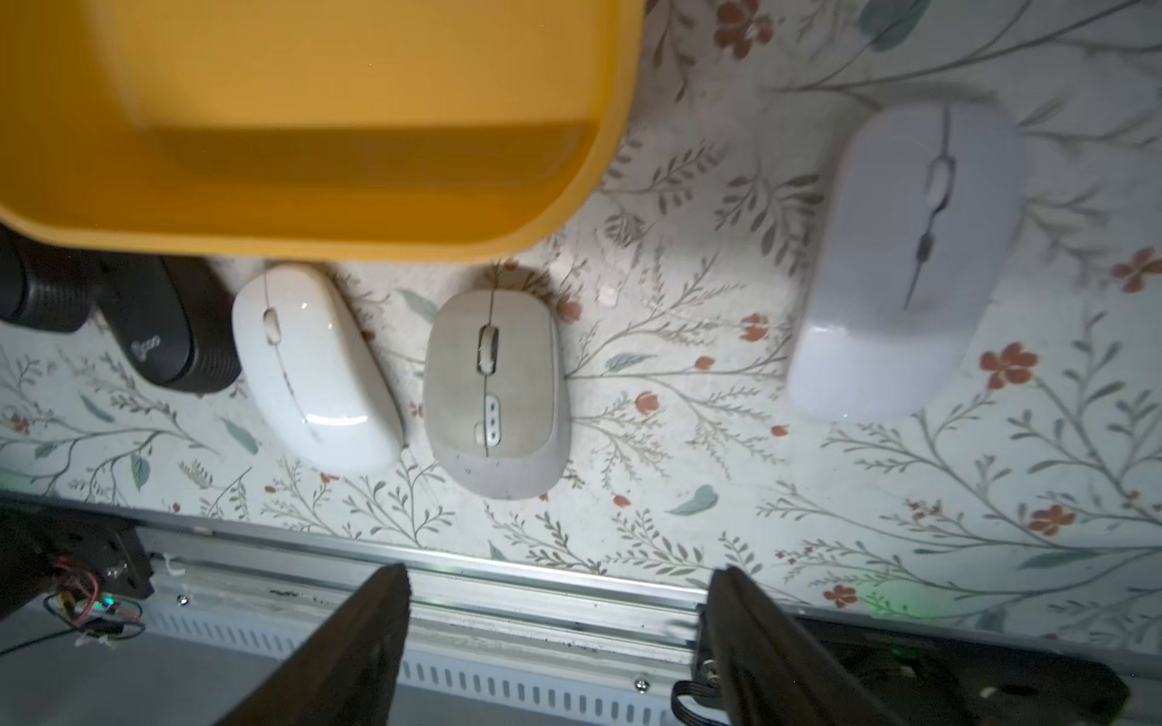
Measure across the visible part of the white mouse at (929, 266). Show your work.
Real size: about 6.0 cm
Endpoints: (819, 240), (996, 282)
Size in pixels = sqrt((996 - 819)^2 + (282 - 240)^2) = 182 px
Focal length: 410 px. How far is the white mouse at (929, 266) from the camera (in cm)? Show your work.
Distance from the camera = focal length * real size / size in pixels = 410 * 6.0 / 182 = 13.5 cm
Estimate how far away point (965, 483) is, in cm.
18.7
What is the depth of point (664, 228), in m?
0.172
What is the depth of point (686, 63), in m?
0.151
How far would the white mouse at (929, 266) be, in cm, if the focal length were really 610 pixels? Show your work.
Distance from the camera = focal length * real size / size in pixels = 610 * 6.0 / 182 = 20.1 cm
